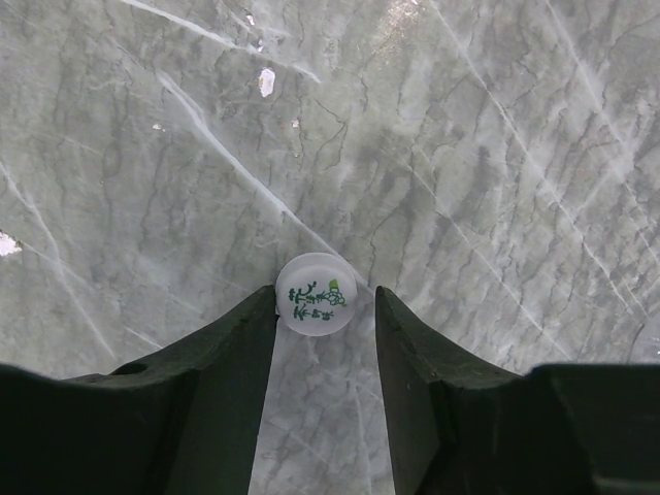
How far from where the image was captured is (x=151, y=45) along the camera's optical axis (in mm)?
121

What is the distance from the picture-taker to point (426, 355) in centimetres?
8.2

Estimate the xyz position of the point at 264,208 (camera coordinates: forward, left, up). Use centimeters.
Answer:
(14.2, 2.6, 1.3)

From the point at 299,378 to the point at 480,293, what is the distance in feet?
0.271

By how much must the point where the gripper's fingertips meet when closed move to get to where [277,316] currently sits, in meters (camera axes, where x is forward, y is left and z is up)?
(0.003, 0.017, -0.008)

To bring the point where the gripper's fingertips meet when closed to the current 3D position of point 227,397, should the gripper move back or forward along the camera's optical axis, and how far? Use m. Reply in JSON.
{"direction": "back", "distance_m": 0.062}

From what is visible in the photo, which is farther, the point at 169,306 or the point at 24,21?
the point at 169,306

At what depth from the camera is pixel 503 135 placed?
0.460 ft

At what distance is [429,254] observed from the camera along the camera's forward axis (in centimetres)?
15.5

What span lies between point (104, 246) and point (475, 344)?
0.494ft

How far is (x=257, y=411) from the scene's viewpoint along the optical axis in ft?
0.381

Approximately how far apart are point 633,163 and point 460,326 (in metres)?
0.089

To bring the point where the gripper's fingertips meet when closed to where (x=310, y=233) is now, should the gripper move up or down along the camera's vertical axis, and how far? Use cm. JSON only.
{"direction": "up", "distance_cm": 2.3}

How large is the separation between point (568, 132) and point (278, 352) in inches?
5.37

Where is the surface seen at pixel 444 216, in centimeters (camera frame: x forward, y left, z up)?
(14.9, -4.0, 1.1)

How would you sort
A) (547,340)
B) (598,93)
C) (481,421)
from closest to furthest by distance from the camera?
1. (481,421)
2. (598,93)
3. (547,340)

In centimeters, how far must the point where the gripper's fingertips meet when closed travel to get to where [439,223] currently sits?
5.1

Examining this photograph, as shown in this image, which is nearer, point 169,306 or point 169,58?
point 169,58

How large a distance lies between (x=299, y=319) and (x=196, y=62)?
0.299 ft

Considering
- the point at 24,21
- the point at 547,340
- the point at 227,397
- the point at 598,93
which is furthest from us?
the point at 547,340

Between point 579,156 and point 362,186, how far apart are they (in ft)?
0.261

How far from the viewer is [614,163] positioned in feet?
0.484

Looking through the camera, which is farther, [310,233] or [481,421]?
[310,233]

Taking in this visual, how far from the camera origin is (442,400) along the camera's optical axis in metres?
0.047

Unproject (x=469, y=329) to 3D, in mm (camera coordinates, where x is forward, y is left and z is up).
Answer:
(169, -55, -35)

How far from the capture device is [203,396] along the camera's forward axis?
0.073 meters

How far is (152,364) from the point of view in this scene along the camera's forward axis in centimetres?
7.7
